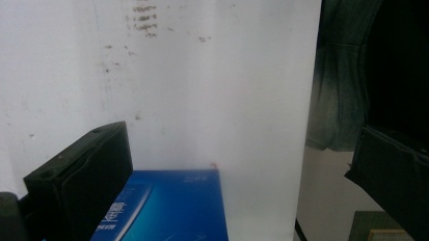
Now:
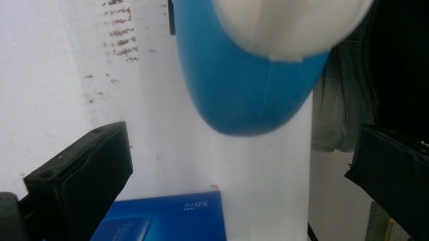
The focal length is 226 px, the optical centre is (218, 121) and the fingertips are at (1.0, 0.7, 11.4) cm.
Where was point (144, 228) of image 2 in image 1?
[146, 194]
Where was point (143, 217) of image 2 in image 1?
[146, 184]
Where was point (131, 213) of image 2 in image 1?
[135, 179]
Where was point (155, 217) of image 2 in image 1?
[157, 185]
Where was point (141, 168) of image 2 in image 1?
[147, 141]
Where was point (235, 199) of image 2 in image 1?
[231, 180]
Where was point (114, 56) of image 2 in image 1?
[135, 30]
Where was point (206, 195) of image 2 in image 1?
[205, 172]
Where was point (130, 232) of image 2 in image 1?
[133, 195]
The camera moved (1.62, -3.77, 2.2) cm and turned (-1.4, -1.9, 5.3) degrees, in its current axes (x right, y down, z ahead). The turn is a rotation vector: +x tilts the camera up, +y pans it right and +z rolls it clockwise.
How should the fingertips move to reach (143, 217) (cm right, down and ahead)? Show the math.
Match in image 1: (146, 184)
Lens distortion: small
With the camera's turn undone = (146, 184) rotated by (1.4, 1.9, -5.3) degrees = (160, 183)
Parallax in y = 183 − 217 = -34 px
Pixels from centre = 183 − 121 = 62 px
Depth = (focal length × move down − pixels from centre × move ahead) / parallax = (226 × (-3.77) − 62 × 2.2) / (-34) = (-852.02 − 136.4) / (-34) = -988.42 / (-34) = 29.1 cm
Right of the camera = (x − centre x) × depth / focal length = (143 − 218) × 29.1 / 226 = -9.7 cm
Down from the camera = (y − centre y) × depth / focal length = (217 − 121) × 29.1 / 226 = 12.4 cm
Offset = (right, down, depth) − fingertips = (-9.7, 12.4, 29.1) − (1.0, 0.7, 11.4) = (-10.7, 11.7, 17.7) cm
Between the fingers? no
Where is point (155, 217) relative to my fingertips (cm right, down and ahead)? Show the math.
Match in image 1: (157, 185)
Lens distortion: small
With the camera's turn undone = (157, 185) rotated by (1.4, 1.9, -5.3) degrees = (171, 184)
Parallax in y = 184 − 217 = -33 px
Pixels from centre = 184 − 121 = 63 px
Depth = (focal length × move down − pixels from centre × move ahead) / parallax = (226 × (-3.77) − 63 × 2.2) / (-33) = (-852.02 − 138.6) / (-33) = -990.62 / (-33) = 30.0 cm
Right of the camera = (x − centre x) × depth / focal length = (155 − 218) × 30.0 / 226 = -8.4 cm
Down from the camera = (y − centre y) × depth / focal length = (217 − 121) × 30.0 / 226 = 12.7 cm
Offset = (right, down, depth) − fingertips = (-8.4, 12.7, 30.0) − (1.0, 0.7, 11.4) = (-9.4, 12.0, 18.6) cm
Between the fingers? no
